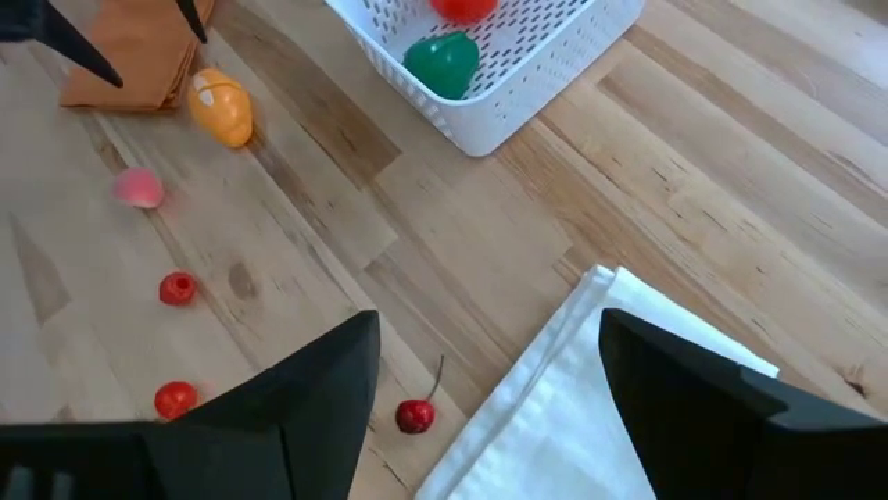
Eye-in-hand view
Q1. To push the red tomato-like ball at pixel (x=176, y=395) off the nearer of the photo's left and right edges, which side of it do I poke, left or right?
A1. right

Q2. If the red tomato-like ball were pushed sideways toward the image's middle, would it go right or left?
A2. right

